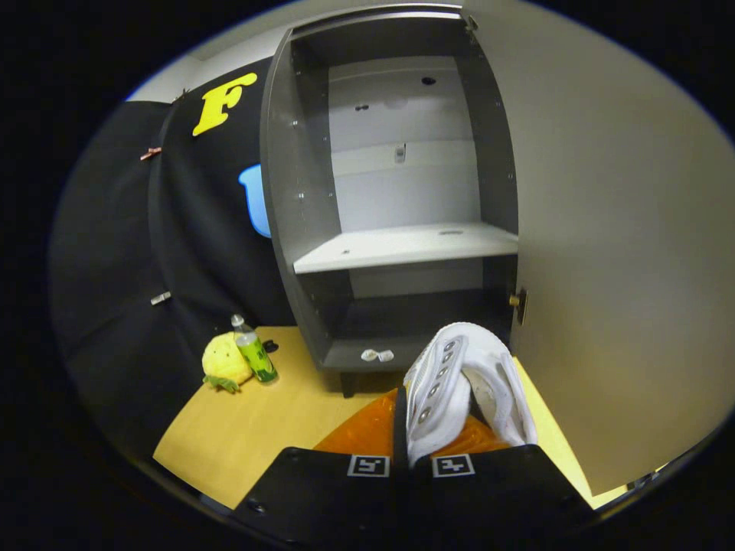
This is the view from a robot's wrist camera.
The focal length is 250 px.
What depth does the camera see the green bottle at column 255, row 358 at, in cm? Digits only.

48.8

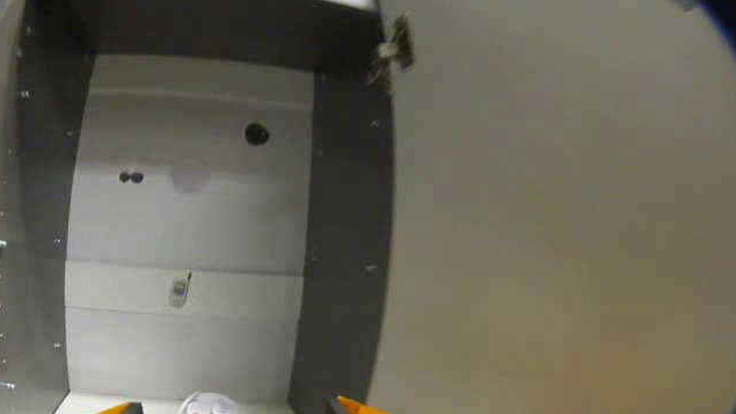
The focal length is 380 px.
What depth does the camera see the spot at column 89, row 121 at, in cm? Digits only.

40.4

